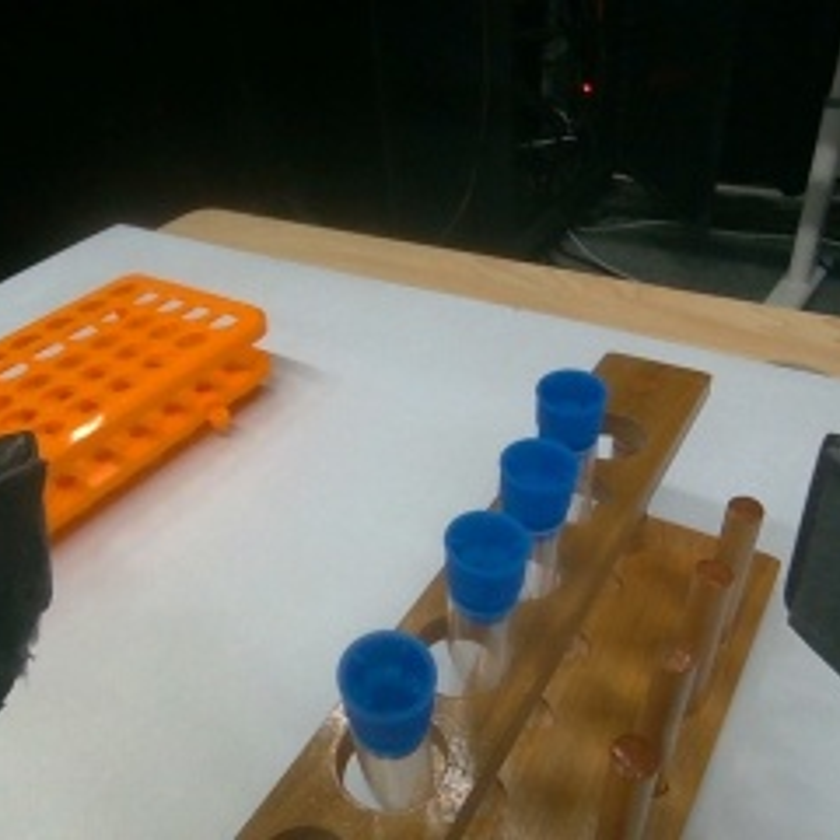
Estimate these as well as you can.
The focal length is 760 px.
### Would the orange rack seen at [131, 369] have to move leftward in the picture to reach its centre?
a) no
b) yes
a

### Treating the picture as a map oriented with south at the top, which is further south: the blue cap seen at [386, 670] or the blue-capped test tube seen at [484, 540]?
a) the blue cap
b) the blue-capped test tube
b

